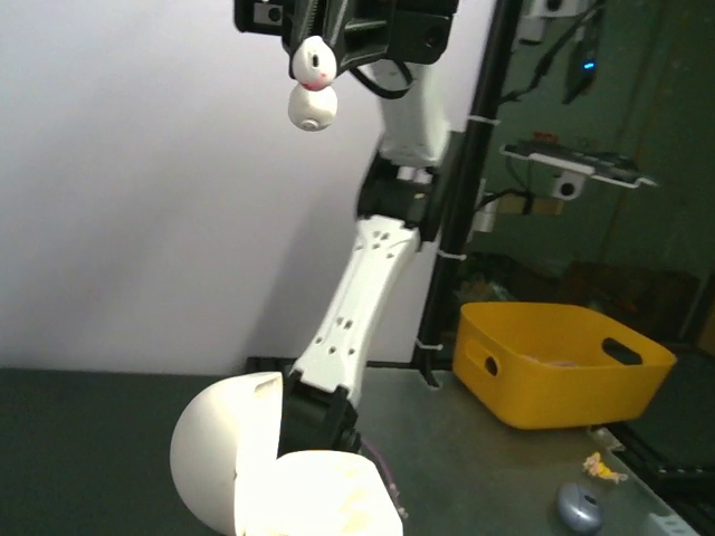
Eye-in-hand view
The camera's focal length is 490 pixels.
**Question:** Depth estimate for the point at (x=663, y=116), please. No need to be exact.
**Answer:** 2.85 meters.

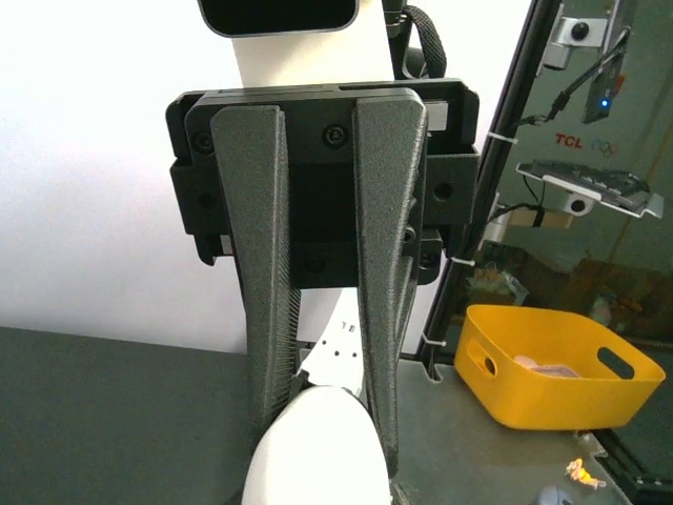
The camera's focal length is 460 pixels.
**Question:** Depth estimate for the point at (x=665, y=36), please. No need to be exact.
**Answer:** 2.45 meters.

